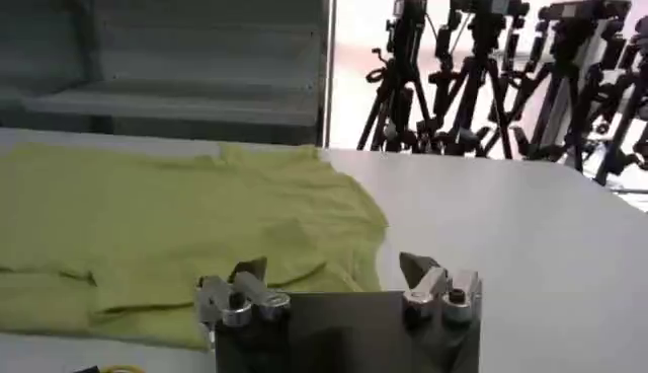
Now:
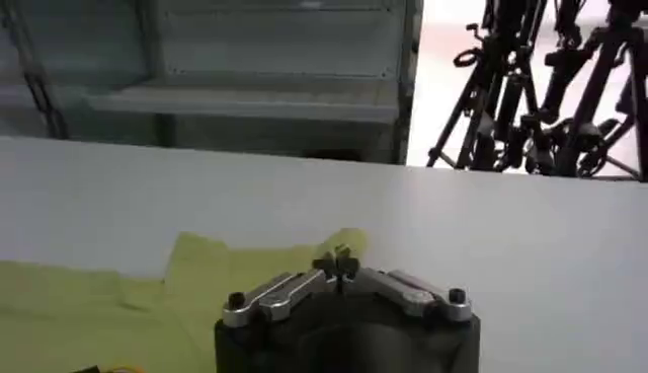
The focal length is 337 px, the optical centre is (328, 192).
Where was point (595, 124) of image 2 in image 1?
[473, 130]
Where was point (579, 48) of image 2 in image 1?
[453, 70]
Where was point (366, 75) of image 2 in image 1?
[293, 87]
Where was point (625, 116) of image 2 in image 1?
[495, 125]
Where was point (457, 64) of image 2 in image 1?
[369, 79]
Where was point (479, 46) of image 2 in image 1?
[384, 66]
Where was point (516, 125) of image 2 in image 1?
[412, 129]
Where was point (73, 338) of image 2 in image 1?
[67, 230]
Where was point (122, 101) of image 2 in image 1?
[60, 104]
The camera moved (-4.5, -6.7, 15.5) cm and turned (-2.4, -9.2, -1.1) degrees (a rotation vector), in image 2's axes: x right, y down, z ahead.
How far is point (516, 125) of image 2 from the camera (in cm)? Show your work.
Match in image 1: (412, 129)
Lens distortion: small
Without the rotation = (412, 129) rotated by (2.4, 9.2, 1.1) degrees = (475, 113)
Shift in x = 475 − 516 = -41 px
Pixels from centre = 475 − 328 = 147 px
Depth = (focal length × move right − pixels from centre × move ahead) ÷ shift = (337 × (-4.5) − 147 × 15.5) ÷ (-41) = (-1516.5 − 2278.5) ÷ (-41) = -3795 ÷ (-41) = 92.6 cm
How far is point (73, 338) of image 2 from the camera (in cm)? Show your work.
Match in image 1: (67, 230)
Lens distortion: small
Without the rotation = (67, 230) rotated by (2.4, 9.2, 1.1) degrees = (145, 209)
Shift in y = 209 − 338 = -129 px
Pixels from centre = 209 − 192 = 17 px
Depth = (focal length × move down − pixels from centre × move ahead) ÷ shift = (337 × (-6.7) − 17 × 15.5) ÷ (-129) = (-2257.9 − 263.5) ÷ (-129) = -2521.4 ÷ (-129) = 19.5 cm
